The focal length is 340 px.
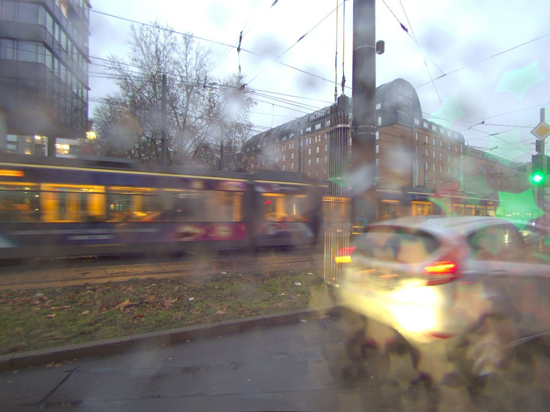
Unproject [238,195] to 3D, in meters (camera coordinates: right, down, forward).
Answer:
(-1.51, -0.42, 13.97)

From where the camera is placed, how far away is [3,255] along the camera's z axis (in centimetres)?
990

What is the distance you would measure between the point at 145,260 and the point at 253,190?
4.97 metres

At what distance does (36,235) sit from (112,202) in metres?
2.30

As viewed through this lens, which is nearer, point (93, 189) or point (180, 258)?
point (93, 189)

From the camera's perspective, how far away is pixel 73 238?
10796 mm

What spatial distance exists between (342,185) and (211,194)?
1064 centimetres

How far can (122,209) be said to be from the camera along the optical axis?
38.0 feet

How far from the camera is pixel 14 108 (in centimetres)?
2984

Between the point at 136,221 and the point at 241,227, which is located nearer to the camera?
the point at 136,221

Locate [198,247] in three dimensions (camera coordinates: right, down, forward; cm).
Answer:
(-292, 152, 1291)

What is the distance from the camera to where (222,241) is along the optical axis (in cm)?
1346

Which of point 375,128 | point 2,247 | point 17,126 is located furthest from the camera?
point 17,126

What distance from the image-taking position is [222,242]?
13510mm

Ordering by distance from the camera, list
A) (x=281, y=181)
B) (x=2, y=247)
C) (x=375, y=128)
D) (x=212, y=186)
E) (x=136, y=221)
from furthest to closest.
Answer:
(x=281, y=181) > (x=212, y=186) > (x=136, y=221) > (x=2, y=247) > (x=375, y=128)

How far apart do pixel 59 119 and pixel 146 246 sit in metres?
28.8

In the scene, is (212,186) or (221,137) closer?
(212,186)

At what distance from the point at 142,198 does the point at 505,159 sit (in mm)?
12176

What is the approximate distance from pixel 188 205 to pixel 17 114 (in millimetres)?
29001

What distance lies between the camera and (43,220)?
10.4 m

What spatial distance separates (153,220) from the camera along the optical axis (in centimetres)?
1213

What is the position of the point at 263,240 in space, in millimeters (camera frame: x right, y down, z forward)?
(-488, 1421, 14530)

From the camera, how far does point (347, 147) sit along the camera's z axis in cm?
610
